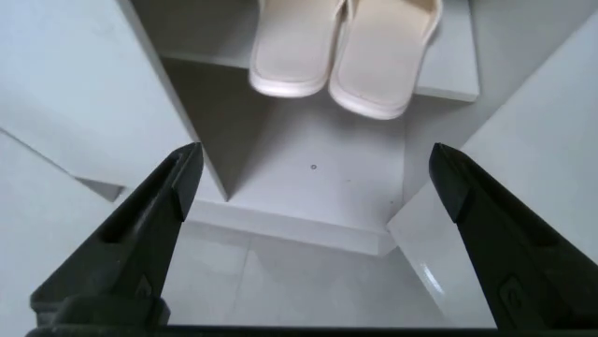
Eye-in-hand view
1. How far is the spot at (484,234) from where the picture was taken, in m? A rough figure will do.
Depth: 0.09 m.
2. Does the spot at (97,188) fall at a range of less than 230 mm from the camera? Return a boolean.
False
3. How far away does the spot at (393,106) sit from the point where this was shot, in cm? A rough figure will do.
Close to 25 cm.
